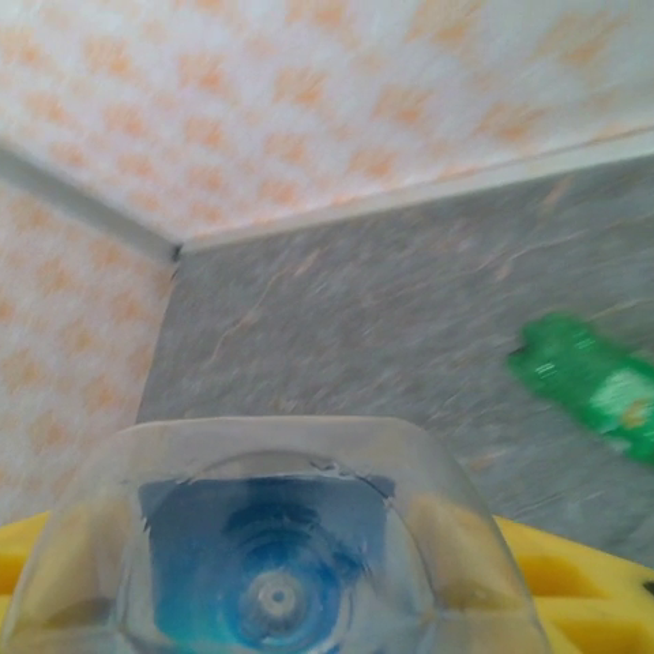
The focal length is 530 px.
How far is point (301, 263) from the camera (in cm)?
64.4
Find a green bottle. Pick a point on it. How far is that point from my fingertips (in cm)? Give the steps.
Where the fingertips would meet: pixel (270, 522), depth ≈ 9.3 cm
Green bottle: pixel (631, 401), depth ≈ 31.2 cm
Ahead = object depth - fingertip depth = 31.2 - 9.3 = 21.9 cm
Right of the fingertips ≈ 21.4 cm
Down from the fingertips ≈ 1.1 cm
Total distance = √(ahead² + right² + down²) = √(21.9² + 21.4² + 1.1²) = 30.6 cm
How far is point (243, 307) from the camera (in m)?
0.690
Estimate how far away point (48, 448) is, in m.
0.755
